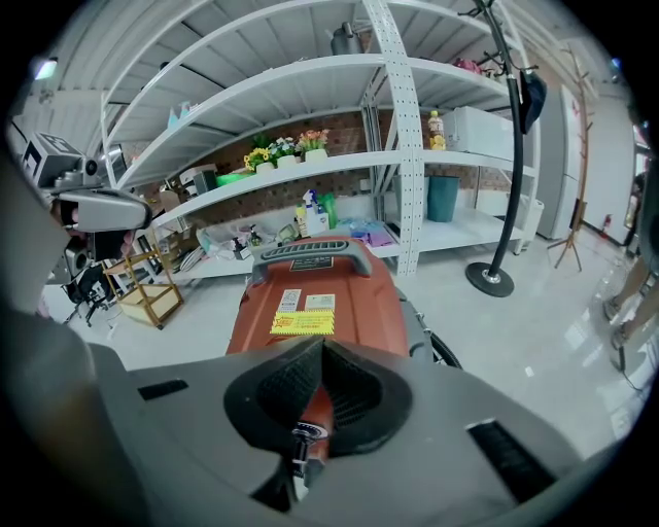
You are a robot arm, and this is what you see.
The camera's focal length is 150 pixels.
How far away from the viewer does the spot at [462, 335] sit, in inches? 17.6
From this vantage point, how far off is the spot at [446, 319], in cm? 52.2
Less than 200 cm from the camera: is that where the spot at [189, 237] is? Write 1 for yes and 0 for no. 1
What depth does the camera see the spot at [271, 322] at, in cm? 14.6
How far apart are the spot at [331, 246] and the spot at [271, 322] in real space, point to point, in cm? 10.1
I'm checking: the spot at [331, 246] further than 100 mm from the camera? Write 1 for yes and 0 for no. 1
